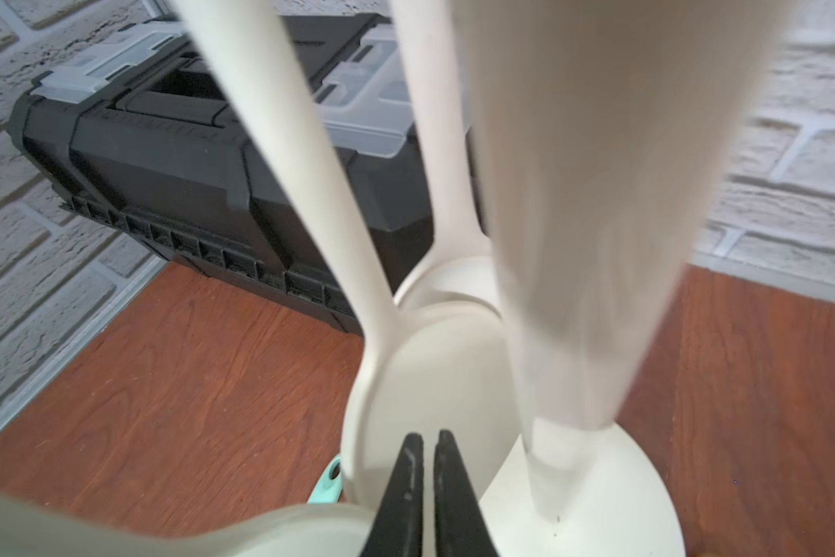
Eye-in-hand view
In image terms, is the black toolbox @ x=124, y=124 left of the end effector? Yep
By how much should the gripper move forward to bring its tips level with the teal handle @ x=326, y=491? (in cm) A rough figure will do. 9
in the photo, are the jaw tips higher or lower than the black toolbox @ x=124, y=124 Lower
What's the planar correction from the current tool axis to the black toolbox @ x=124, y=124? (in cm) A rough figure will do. left: 21, up: 6
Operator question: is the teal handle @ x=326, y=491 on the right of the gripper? Nope
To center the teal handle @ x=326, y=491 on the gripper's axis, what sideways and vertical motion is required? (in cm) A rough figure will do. left: 7, down: 16
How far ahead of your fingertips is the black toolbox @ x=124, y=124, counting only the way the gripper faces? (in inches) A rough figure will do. 7
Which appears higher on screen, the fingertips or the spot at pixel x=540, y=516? The fingertips
